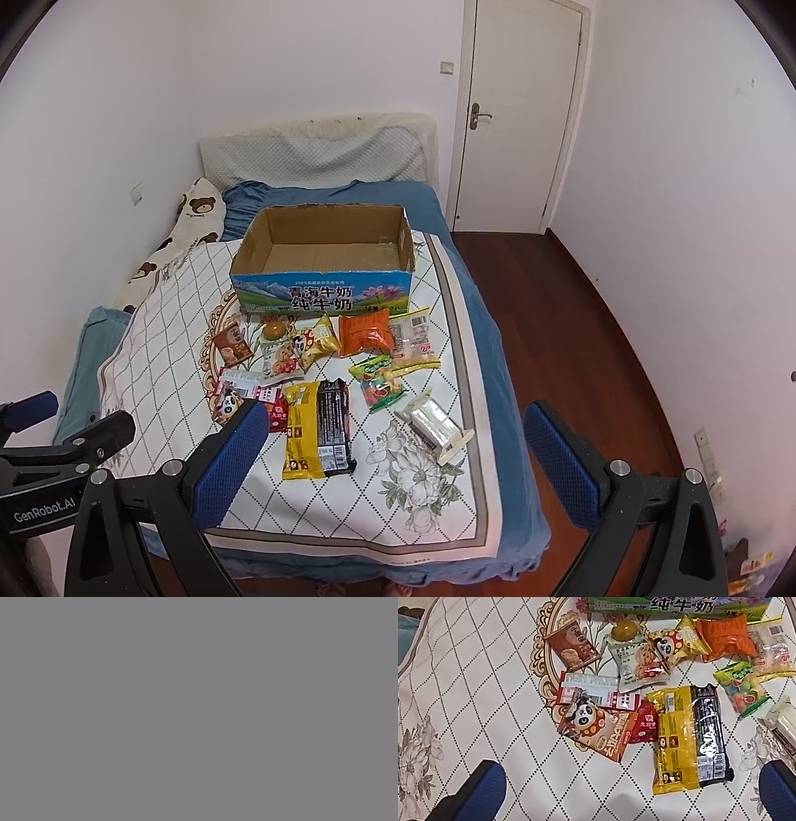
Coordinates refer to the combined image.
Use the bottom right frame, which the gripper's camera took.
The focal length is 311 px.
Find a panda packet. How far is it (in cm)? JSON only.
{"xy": [595, 728], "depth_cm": 45.6}
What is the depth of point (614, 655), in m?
0.53
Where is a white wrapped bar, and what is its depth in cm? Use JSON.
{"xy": [790, 732], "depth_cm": 44.8}
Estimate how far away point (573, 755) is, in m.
0.45
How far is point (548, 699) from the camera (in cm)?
49.4
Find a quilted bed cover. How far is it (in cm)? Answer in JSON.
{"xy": [466, 692], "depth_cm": 47.8}
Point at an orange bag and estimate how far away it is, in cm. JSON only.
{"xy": [727, 636], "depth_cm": 50.6}
